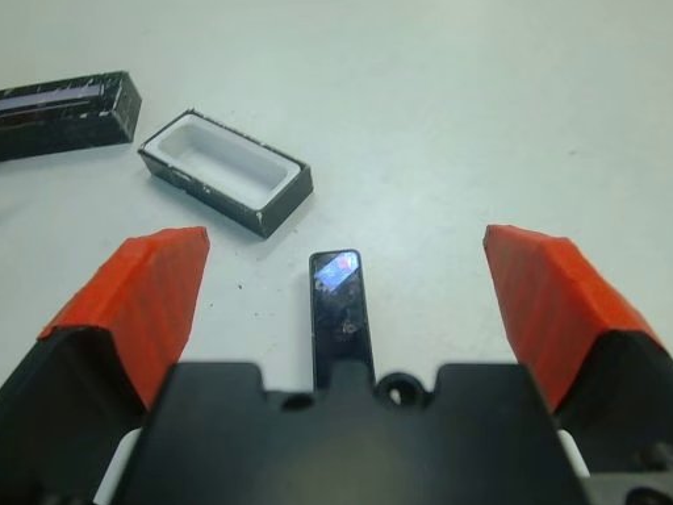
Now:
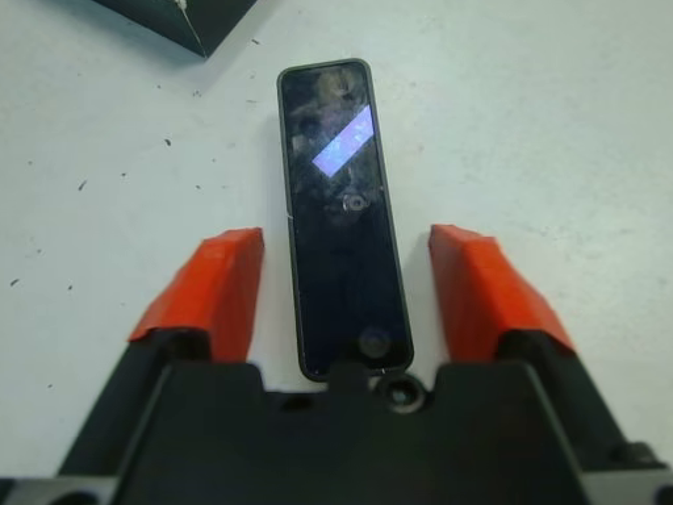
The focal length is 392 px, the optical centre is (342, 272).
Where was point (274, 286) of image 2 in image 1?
[299, 376]
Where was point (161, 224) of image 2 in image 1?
[232, 335]
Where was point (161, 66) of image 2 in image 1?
[238, 241]
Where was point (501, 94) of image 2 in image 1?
[436, 267]
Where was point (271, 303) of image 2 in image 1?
[297, 386]
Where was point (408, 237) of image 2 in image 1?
[381, 349]
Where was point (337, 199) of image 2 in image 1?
[340, 325]
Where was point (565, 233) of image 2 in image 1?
[473, 349]
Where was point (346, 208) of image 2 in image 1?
[344, 331]
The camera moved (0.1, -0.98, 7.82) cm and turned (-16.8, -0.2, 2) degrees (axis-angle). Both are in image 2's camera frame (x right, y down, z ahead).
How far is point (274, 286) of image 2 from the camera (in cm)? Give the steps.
Same point in image 1: (299, 376)
Lens distortion: small
Without the rotation = (299, 376) rotated by (16.8, 0.2, -2) degrees = (303, 260)
Shift in x = 303 - 274 = 29 px
Pixels from centre = 303 - 342 = -39 px
Depth = (focal length * move right - pixels from centre * move ahead) / shift = (392 * 0.1 - (-39) * 7.82) / 29 = (39.2 - (-304.98)) / 29 = 344.18 / 29 = 11.9 cm
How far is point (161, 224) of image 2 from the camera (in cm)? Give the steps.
Same point in image 1: (232, 335)
Lens distortion: small
Without the rotation = (232, 335) rotated by (16.8, 0.2, -2) degrees = (234, 223)
Shift in x = 234 - 161 = 73 px
Pixels from centre = 234 - 342 = -108 px
Depth = (focal length * move right - pixels from centre * move ahead) / shift = (392 * 0.1 - (-108) * 7.82) / 73 = (39.2 - (-844.56)) / 73 = 883.76 / 73 = 12.1 cm
